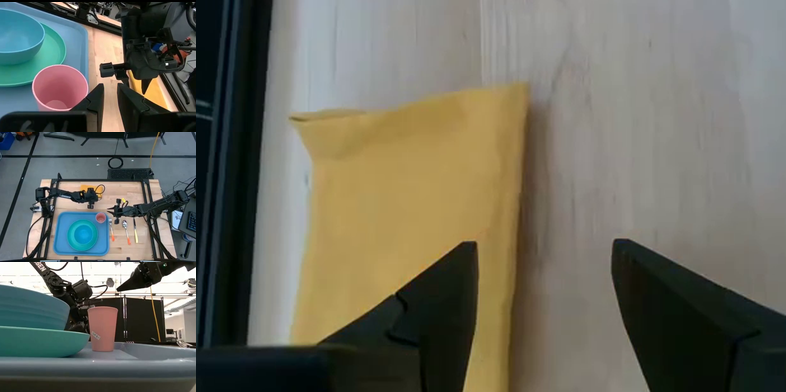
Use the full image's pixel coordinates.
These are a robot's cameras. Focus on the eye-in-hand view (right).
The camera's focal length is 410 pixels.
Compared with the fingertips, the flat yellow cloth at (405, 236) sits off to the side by 4.8 cm to the left.
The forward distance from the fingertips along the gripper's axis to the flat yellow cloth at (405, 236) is 4.6 cm.
